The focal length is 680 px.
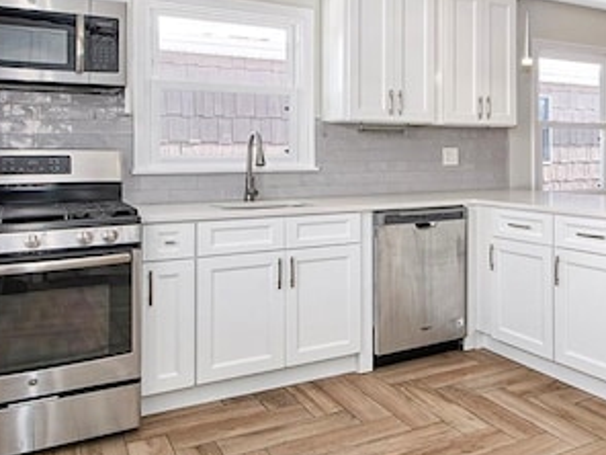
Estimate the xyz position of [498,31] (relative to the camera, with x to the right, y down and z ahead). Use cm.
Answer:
(122, -122, 406)

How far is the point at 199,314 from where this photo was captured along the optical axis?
3083mm

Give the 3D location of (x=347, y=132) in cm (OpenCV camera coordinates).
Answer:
(27, -57, 402)

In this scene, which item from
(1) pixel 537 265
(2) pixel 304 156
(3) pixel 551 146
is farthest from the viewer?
(3) pixel 551 146

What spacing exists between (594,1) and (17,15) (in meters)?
3.84

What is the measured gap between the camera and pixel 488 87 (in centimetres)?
406

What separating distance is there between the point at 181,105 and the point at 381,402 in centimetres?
181

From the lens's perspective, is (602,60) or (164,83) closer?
(164,83)

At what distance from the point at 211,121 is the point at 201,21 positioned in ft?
1.74

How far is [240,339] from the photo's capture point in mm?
3181

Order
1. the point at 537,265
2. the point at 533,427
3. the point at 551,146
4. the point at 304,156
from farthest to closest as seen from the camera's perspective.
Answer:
the point at 551,146 > the point at 304,156 > the point at 537,265 > the point at 533,427

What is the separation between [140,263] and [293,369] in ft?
3.18

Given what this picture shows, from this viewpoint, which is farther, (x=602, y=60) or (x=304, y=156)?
(x=602, y=60)

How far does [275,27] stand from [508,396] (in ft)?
7.60

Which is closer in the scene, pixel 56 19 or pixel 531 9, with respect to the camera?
pixel 56 19

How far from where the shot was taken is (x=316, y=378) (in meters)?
3.43

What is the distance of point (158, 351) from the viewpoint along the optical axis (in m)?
3.01

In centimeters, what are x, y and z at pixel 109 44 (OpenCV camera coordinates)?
(-83, -81, 310)

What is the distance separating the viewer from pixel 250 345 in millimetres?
3202

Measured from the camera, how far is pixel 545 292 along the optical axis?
3.22m

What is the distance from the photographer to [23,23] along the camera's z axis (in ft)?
9.76

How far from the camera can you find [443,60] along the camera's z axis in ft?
12.8

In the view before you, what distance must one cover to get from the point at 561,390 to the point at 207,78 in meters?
2.38
